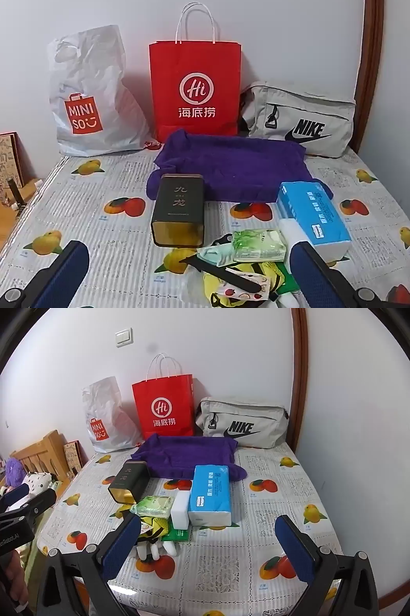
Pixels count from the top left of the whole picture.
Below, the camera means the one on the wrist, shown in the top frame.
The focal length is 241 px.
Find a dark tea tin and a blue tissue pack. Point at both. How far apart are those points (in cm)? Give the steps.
Dark tea tin: at (178, 211), depth: about 36.2 cm
Blue tissue pack: at (313, 216), depth: about 35.5 cm
Gap across the image: about 22.1 cm
Depth gap = 36.2 - 35.5 = 0.7 cm
Distance = sqrt(gap across the image^2 + depth gap^2) = sqrt(22.1^2 + 0.7^2) = 22.1 cm
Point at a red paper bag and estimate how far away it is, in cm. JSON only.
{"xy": [196, 90], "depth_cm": 58.2}
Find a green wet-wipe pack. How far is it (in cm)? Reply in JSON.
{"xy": [258, 245], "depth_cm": 30.8}
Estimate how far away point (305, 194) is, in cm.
39.7
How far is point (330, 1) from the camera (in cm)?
52.8
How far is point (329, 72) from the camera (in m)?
0.669
